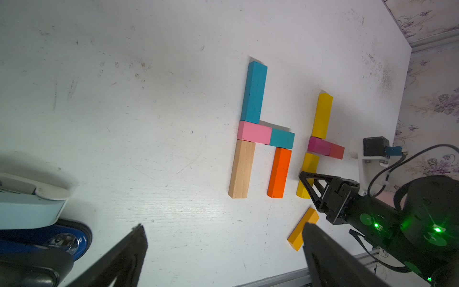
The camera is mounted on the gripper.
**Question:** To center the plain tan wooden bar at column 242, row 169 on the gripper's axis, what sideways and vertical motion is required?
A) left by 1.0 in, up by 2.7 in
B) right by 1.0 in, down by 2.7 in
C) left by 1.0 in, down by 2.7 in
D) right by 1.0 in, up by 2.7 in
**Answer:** B

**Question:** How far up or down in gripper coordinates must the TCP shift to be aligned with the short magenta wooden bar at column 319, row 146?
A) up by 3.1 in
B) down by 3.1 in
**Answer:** B

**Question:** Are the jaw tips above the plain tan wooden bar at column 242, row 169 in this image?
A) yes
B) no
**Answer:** B

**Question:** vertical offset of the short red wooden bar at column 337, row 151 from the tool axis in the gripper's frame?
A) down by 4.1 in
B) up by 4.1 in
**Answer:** A

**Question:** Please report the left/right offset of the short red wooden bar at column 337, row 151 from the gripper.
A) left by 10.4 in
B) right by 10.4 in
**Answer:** B

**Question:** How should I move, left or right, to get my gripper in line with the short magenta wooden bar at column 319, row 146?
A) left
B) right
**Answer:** B

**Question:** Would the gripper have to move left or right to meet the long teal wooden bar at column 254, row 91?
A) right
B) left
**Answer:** A

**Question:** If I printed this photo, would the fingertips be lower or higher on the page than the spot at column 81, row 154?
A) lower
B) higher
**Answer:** A

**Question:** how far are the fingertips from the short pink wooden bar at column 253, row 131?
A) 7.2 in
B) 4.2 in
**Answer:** A

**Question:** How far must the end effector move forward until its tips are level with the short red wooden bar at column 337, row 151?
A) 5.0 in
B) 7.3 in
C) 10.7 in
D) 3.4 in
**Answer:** C

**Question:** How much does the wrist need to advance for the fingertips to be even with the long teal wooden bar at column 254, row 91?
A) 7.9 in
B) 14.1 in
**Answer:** A

